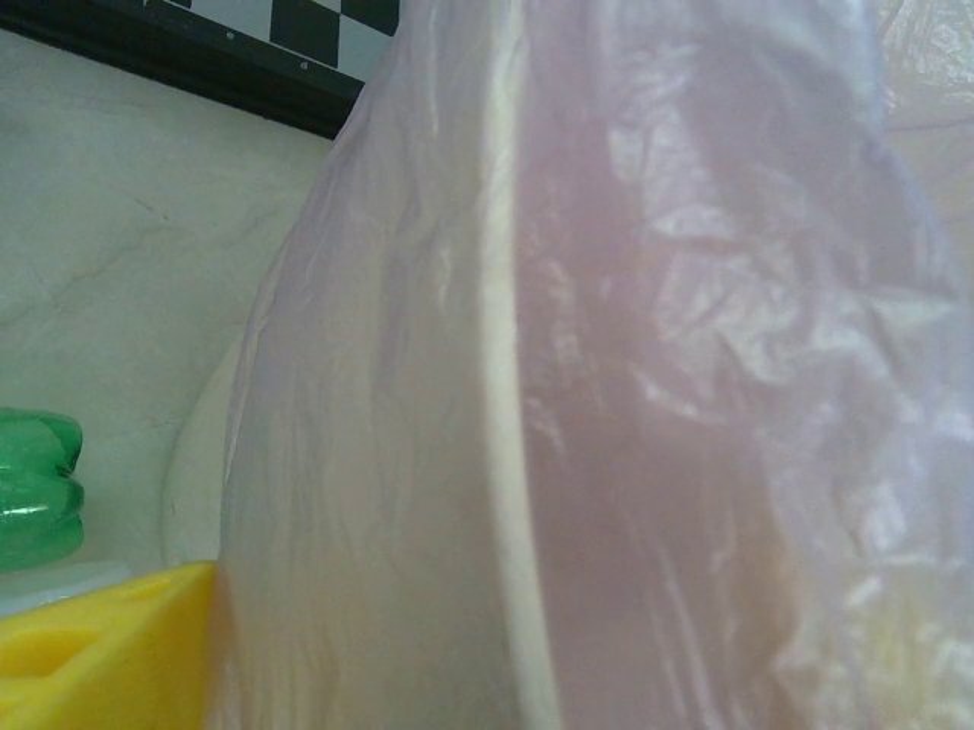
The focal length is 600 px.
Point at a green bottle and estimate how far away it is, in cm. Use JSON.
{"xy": [41, 501], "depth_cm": 21.9}
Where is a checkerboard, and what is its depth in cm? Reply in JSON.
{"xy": [343, 37], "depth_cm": 35.4}
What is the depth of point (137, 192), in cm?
30.7
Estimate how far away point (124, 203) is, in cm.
30.2
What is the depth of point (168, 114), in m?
0.325
